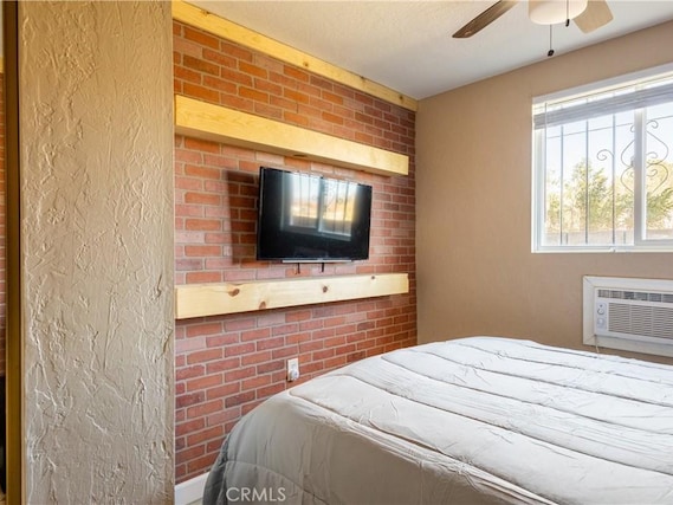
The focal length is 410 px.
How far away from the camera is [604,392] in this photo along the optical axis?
4.52ft

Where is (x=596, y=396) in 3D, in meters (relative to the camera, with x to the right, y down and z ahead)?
(0.86, 0.48, 1.34)

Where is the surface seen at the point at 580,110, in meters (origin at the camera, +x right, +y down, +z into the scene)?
(1.57, -0.92, 2.61)

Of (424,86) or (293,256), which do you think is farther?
(424,86)

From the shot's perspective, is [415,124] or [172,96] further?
[415,124]

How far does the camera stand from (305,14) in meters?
2.18

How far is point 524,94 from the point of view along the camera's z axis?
2.83m

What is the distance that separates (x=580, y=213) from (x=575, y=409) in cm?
183

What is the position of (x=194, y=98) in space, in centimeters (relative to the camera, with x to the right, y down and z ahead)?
(-73, -79, 211)

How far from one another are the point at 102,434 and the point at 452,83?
307 cm

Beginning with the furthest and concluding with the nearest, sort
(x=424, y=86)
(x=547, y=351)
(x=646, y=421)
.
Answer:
(x=424, y=86) → (x=547, y=351) → (x=646, y=421)

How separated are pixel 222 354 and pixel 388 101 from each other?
2.27m

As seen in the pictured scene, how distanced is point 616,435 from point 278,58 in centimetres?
246

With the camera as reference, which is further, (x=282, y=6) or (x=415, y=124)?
(x=415, y=124)

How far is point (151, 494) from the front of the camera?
50.5 inches

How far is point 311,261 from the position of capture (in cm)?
261

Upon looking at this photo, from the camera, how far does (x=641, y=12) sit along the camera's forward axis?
2.16 metres

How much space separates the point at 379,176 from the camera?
10.5 feet

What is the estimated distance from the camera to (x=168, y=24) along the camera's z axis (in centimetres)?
132

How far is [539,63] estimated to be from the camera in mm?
2749

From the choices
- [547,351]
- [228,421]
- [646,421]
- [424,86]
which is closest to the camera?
[646,421]

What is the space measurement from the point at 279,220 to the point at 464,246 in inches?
60.8

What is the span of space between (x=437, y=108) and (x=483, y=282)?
1.46m
